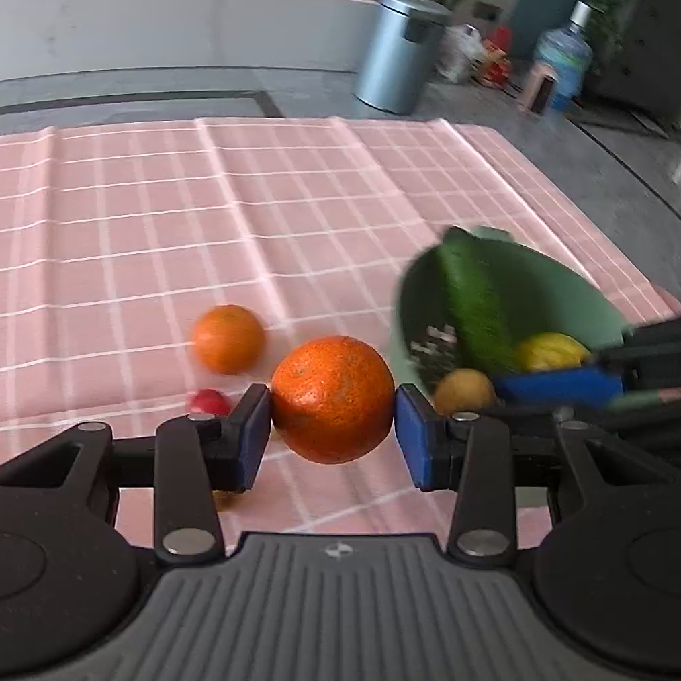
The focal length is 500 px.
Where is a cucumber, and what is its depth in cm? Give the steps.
Position in the image: (487, 344)
Endpoints: (449, 308), (498, 294)
Size in pixels = sqrt((498 - 449)**2 + (308 - 294)**2) = 51 px
Actual size ~ 3.3 cm
Distance from the camera = focal length * actual size / size in pixels = 500 * 3.3 / 51 = 32.4 cm
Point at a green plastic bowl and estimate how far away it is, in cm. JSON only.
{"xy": [542, 295], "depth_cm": 36.2}
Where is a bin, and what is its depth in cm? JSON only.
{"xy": [404, 47], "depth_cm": 148.5}
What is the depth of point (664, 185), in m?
2.03
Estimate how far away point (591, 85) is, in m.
2.37
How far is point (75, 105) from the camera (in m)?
1.25
